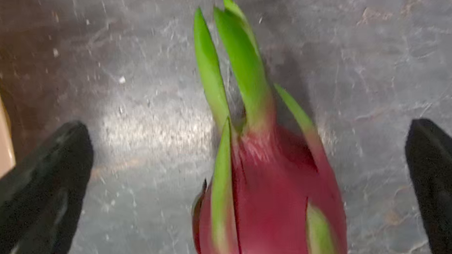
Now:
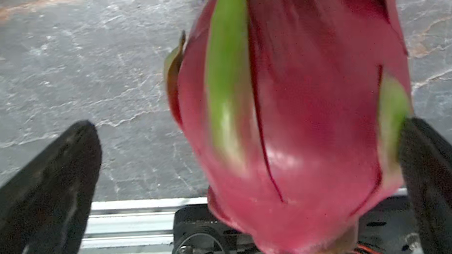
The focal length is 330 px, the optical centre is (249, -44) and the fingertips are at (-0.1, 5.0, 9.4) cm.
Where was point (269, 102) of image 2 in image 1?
[243, 220]
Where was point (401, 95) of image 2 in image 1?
[321, 218]
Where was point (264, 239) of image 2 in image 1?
out of view
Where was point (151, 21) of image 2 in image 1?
[187, 183]
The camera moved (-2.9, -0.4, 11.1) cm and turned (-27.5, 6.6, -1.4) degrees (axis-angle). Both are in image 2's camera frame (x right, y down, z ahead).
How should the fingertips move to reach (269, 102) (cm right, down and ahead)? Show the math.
In image 1: (243, 220)
Lens distortion: small, but non-square pixels can throw off triangulation
Estimated depth ≈ 7.4 cm
Right of the camera ≈ 0.4 cm
Down from the camera ≈ 3.1 cm
From the fingertips = (right, down, depth) - fingertips = (0.4, 3.1, 7.4) - (-0.1, 5.0, 9.4) = (0.5, -1.9, -2.0) cm
Would the fingertips close on that exact spot? no
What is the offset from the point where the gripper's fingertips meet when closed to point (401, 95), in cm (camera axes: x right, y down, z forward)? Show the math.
In image 1: (321, 218)
Lens distortion: small
With the camera's turn undone = (321, 218) rotated by (27.5, -6.6, 1.4) degrees = (268, 19)
Shift in x = 268 - 401 = -133 px
Pixels from centre = 268 - 249 = 19 px
Depth = (focal length × move right - pixels from centre × move ahead) / shift = (330 × (-2.9) - 19 × 11.1) / (-133) = (-957 - 210.9) / (-133) = -1167.9 / (-133) = 8.8 cm
Right of the camera ≈ 4.1 cm
Down from the camera ≈ 3.5 cm
From the fingertips = (right, down, depth) - fingertips = (4.1, 3.5, 8.8) - (-0.1, 5.0, 9.4) = (4.2, -1.5, -0.6) cm
Would the fingertips close on that exact spot? maybe
